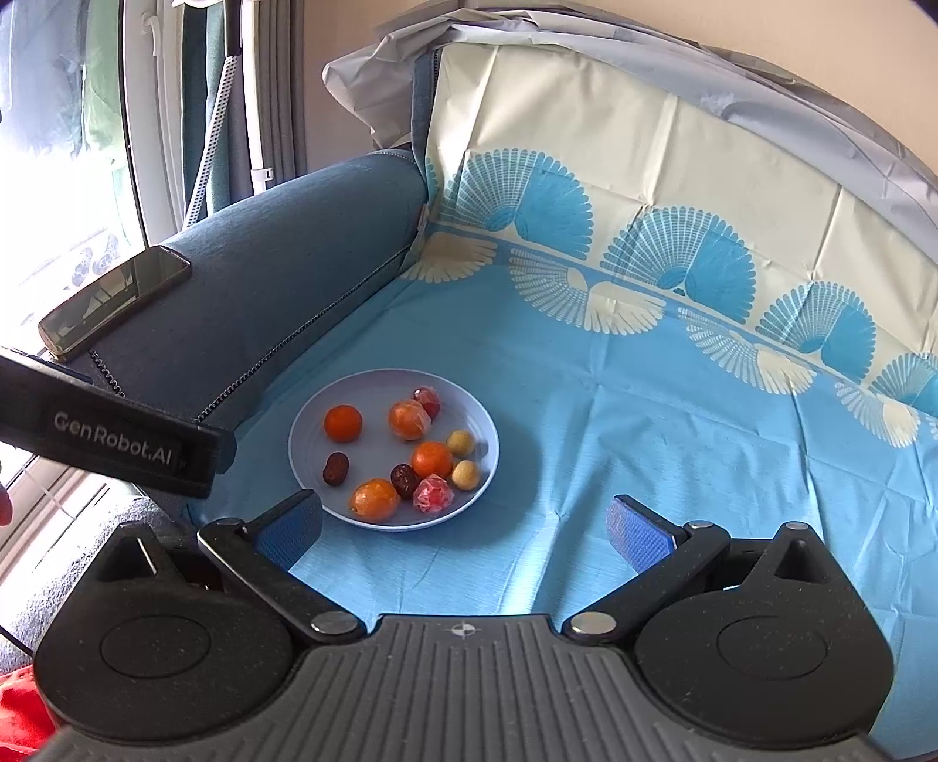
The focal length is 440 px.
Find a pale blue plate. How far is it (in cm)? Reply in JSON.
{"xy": [373, 393], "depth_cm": 45.5}
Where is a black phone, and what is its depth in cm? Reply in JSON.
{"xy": [115, 300], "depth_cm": 28.9}
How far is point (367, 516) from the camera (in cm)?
33.7
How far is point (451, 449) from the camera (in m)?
0.407
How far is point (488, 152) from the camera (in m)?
0.640
